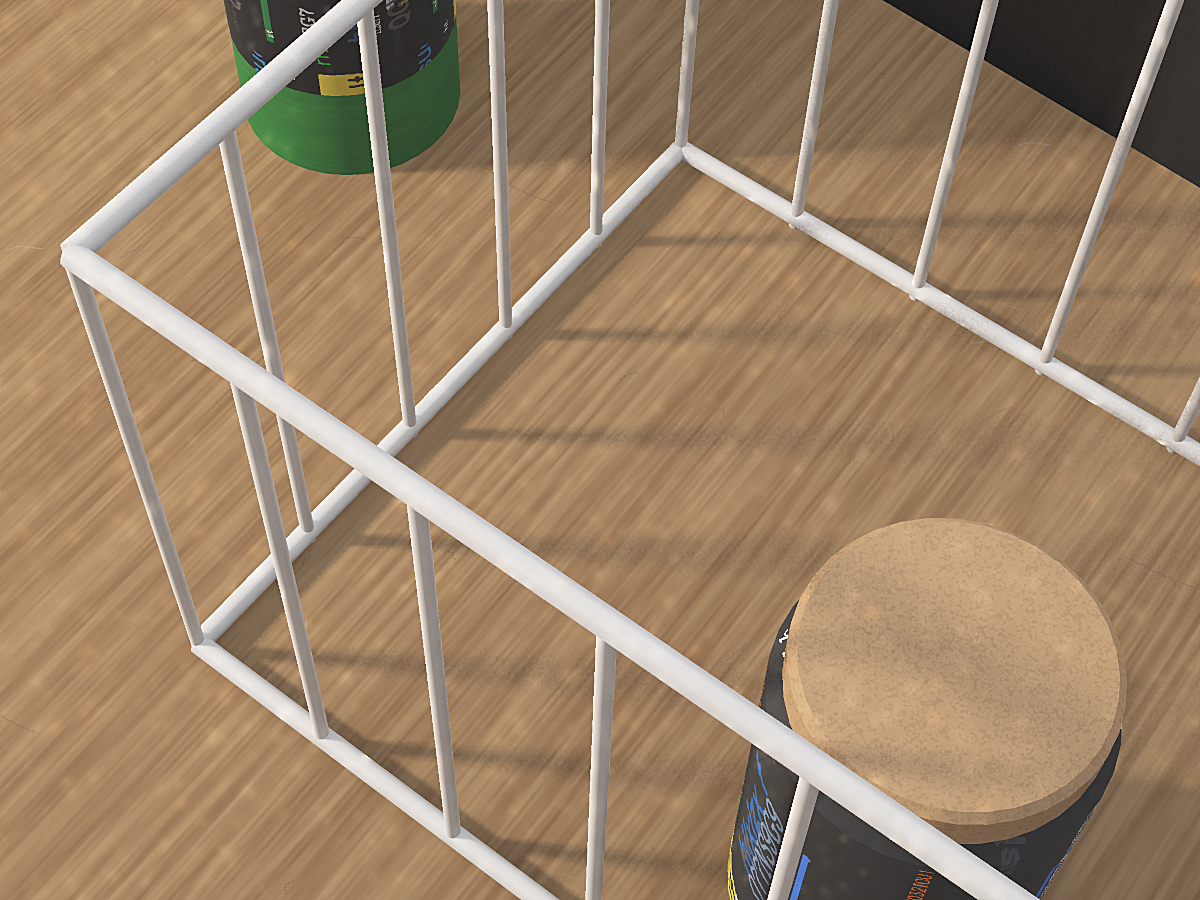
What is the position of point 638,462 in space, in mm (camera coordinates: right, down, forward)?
(12, 4, 636)

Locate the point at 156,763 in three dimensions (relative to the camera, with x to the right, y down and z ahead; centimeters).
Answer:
(-12.6, 8.9, 58.0)

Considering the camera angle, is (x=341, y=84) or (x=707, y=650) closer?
(x=707, y=650)

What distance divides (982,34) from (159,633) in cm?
29.3

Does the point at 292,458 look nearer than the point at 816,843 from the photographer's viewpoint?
No

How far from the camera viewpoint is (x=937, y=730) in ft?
1.427

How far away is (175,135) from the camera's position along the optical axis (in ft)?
2.306

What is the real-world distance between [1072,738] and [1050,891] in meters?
0.146

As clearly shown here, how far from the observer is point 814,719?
17.16 inches

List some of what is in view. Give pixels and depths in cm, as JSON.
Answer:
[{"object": "jar", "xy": [937, 712], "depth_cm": 43.7}]

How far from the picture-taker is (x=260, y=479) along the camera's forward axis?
456mm

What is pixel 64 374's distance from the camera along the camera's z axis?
0.650 m

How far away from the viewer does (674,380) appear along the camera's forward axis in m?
0.653

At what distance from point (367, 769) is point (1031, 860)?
0.205 m

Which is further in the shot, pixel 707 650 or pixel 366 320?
pixel 366 320

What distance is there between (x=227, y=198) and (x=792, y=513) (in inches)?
8.72

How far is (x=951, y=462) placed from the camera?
25.15 inches

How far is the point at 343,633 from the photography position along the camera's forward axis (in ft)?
1.978
